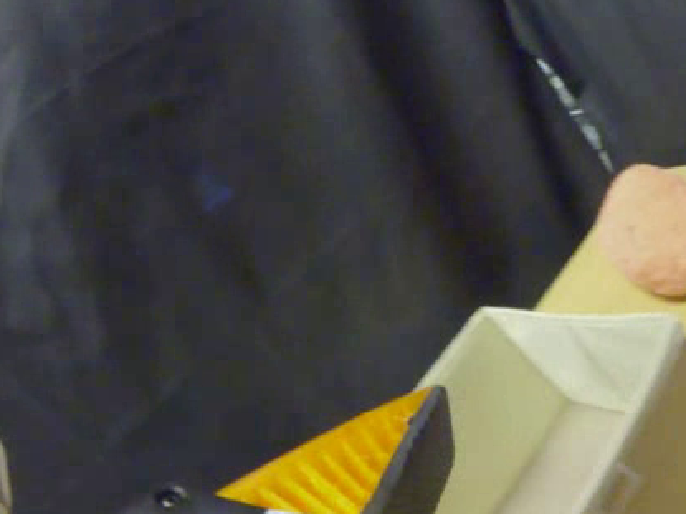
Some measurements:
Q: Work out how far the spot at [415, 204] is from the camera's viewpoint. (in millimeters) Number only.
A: 765
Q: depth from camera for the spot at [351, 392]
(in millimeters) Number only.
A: 751
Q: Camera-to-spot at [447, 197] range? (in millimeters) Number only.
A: 798
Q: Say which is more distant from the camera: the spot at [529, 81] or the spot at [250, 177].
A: spot at [529, 81]
